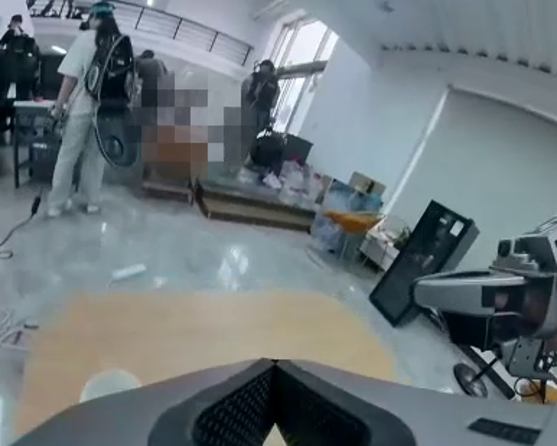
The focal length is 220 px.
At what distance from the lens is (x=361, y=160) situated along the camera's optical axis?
3196 millimetres

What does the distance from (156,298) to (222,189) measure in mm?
2240

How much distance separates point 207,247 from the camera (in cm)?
178.8

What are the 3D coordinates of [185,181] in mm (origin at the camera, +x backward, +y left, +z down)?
(-2546, 1127, -526)

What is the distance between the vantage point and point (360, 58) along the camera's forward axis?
3.281 metres

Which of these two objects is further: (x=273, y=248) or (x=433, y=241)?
(x=273, y=248)

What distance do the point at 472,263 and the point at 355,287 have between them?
4.575 feet

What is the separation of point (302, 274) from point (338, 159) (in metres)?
2.376

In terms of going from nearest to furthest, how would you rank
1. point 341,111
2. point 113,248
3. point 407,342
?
point 113,248 < point 407,342 < point 341,111

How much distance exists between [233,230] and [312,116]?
124.85 inches

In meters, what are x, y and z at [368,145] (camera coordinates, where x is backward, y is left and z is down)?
(-3.109, -1.343, -1.189)

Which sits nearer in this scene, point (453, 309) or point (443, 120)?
point (453, 309)

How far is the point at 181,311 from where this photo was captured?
0.542 metres

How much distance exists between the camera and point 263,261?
1.906m

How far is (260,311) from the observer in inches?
26.13

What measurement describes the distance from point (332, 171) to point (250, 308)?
3.370m

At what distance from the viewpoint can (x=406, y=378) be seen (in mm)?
1147

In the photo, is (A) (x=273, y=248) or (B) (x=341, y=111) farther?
(B) (x=341, y=111)

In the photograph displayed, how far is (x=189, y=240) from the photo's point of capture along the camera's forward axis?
178.6 centimetres

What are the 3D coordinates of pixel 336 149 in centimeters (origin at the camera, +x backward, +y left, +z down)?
(-361.8, -98.8, -126.5)

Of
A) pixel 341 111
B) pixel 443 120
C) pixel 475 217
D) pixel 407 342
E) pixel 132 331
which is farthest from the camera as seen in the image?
pixel 341 111

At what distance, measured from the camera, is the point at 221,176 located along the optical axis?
3087 mm

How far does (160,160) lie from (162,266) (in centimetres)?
123.7
